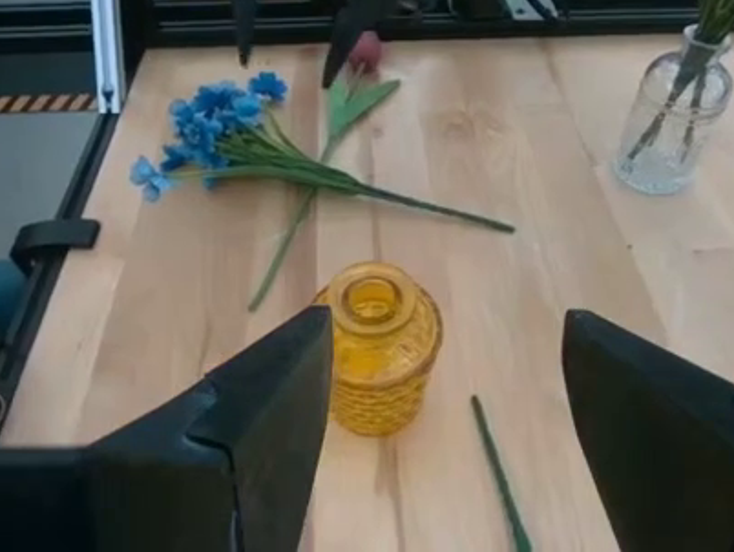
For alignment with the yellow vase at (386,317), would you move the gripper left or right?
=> left
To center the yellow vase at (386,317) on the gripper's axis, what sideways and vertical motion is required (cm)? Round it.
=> 2 cm left, then 9 cm down
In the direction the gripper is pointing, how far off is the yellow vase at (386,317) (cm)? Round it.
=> 16 cm
